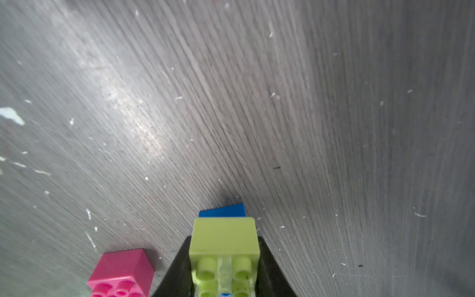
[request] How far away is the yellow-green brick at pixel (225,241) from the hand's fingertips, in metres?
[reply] 0.022
